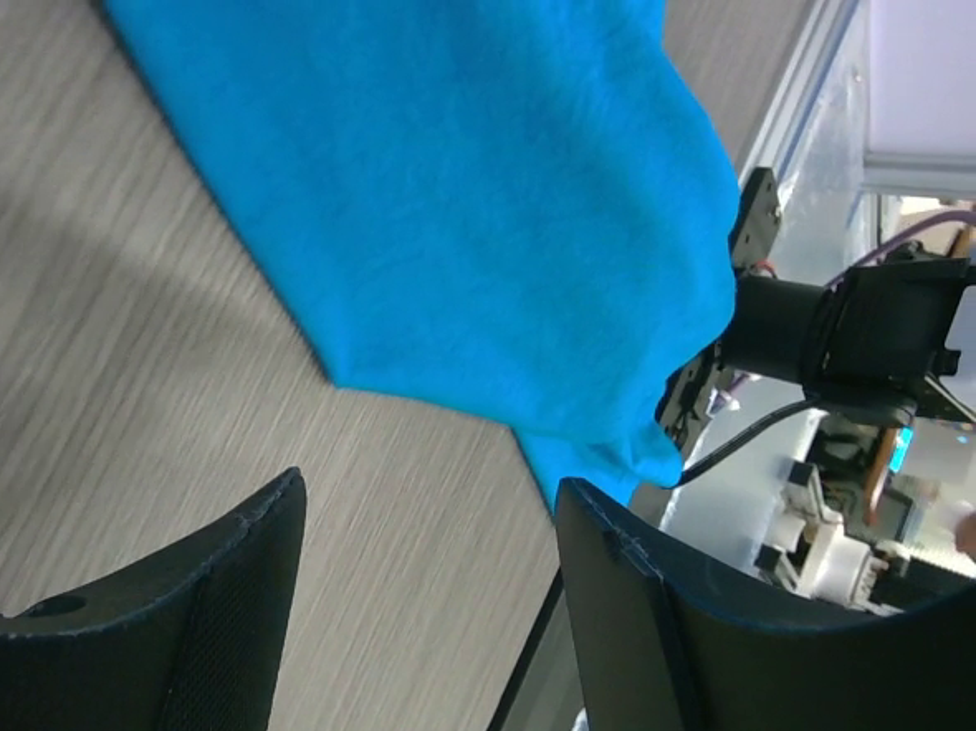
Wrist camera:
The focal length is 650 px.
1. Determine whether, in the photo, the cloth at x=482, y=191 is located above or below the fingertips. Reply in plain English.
The cloth at x=482, y=191 appears above the fingertips in the photo.
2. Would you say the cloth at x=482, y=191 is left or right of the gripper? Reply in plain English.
To center on the cloth at x=482, y=191, the arm must translate right.
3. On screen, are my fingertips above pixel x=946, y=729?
Yes.
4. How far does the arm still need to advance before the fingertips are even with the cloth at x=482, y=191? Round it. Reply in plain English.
Measured along the approach axis, the fingertips are short of the cloth at x=482, y=191 by 8 cm.
